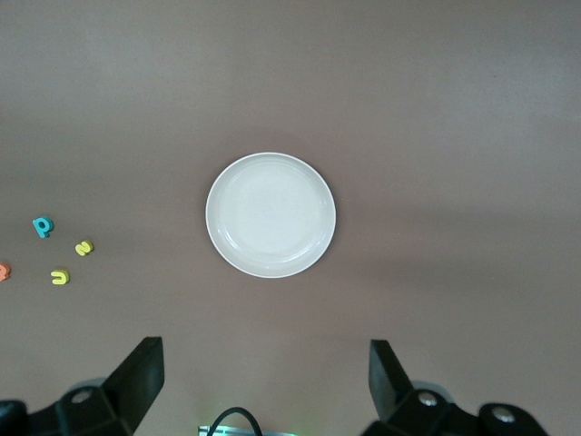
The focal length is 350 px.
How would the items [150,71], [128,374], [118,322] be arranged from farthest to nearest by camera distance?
[118,322], [150,71], [128,374]

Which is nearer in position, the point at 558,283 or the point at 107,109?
the point at 107,109

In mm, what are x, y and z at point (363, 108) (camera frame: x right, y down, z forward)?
(103, -162, 513)

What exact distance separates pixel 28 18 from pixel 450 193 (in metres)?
0.67

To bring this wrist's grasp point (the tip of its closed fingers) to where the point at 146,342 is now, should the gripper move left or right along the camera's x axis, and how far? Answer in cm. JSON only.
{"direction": "left", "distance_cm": 4.9}

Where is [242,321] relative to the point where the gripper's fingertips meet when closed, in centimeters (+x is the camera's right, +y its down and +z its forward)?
(-7.7, 11.8, 45.0)

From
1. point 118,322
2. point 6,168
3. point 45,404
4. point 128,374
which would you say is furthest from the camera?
point 45,404

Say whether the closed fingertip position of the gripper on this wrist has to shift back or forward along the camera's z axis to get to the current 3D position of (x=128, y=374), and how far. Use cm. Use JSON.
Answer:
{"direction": "back", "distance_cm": 4.5}

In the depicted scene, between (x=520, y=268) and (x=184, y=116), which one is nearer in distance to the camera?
(x=184, y=116)

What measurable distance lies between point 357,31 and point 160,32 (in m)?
0.28

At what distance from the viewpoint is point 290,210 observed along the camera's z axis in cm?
55.1

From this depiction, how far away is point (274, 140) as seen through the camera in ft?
1.74

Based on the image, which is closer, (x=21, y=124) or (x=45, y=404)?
(x=21, y=124)

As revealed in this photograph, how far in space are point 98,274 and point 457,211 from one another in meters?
0.60

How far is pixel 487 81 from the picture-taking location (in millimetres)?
498

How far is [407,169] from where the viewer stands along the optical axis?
21.06 inches

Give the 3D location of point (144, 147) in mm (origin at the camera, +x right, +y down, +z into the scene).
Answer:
(-227, -110, 537)

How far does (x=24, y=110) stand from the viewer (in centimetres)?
52.6

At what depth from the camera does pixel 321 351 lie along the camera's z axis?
0.62 metres

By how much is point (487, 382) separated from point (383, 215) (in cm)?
37.4

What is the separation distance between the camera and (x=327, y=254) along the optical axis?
575 millimetres

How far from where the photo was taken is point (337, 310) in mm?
602

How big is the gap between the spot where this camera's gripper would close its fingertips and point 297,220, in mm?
396

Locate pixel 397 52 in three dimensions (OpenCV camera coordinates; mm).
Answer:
(147, -235, 492)

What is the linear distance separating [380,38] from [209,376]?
2.069 feet

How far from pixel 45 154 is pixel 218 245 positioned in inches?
11.94

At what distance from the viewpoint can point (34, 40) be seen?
1.637ft
